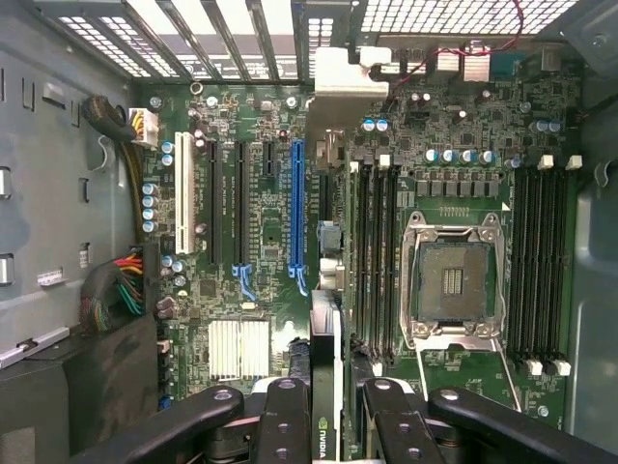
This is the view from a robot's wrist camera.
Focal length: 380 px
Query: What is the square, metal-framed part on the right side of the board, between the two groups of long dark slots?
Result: A CPU socket
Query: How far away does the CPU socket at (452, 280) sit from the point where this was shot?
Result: around 28 cm
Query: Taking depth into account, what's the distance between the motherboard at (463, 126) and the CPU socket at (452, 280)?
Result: around 11 cm
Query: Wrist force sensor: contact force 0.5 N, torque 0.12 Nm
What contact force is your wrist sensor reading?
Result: 0.5 N
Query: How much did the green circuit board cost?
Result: Can't tell from the photo
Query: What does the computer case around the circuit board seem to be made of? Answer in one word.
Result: Metal
